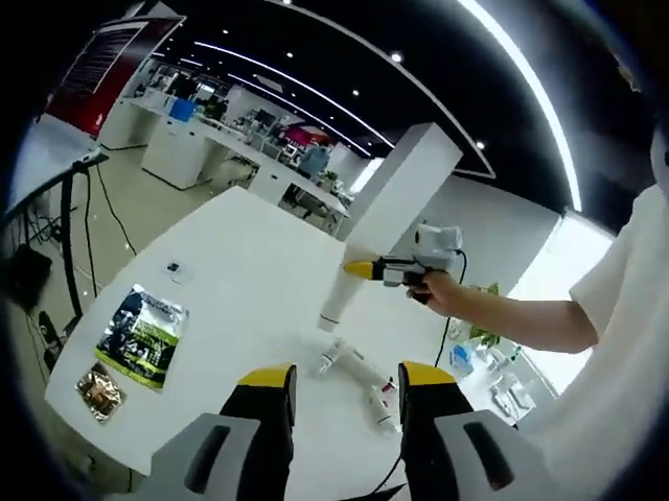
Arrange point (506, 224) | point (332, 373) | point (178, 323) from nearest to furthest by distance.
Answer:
point (178, 323) → point (332, 373) → point (506, 224)

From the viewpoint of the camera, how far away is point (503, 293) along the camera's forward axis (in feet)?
6.92

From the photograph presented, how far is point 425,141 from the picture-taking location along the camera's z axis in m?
2.46

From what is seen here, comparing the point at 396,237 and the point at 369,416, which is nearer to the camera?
the point at 369,416

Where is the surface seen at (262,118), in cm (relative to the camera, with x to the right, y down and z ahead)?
(-198.9, -358.0, 425.0)

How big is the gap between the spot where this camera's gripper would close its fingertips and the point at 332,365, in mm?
333

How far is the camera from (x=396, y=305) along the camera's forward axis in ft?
3.13

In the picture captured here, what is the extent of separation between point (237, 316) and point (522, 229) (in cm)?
311.1

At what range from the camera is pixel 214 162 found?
2.52 meters

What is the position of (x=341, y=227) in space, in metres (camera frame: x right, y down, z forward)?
(-0.046, -0.560, 3.226)

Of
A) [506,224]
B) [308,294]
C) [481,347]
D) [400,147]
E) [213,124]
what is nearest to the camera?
[308,294]

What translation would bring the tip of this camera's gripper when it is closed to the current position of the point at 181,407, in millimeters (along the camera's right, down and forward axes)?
(-198, 125, 47)

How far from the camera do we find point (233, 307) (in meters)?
0.38

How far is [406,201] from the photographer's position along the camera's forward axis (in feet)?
9.38

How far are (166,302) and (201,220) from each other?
34.4 cm

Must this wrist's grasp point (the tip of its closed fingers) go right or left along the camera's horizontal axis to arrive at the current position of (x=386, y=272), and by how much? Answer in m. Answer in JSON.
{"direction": "right", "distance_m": 0.069}

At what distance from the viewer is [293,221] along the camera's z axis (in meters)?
1.04

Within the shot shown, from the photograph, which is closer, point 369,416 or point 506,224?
point 369,416

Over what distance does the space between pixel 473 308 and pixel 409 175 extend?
2.76 meters

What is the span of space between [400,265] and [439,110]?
3038 millimetres

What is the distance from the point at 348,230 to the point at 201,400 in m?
2.90

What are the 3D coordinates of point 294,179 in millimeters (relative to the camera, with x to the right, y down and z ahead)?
(-616, -1056, 2519)

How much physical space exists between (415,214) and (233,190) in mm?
2599

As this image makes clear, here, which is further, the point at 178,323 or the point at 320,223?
the point at 320,223

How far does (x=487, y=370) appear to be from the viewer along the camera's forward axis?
964 mm

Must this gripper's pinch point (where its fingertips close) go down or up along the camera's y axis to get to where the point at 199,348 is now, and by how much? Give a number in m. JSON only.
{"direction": "down", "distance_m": 0.075}

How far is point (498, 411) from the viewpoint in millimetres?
600
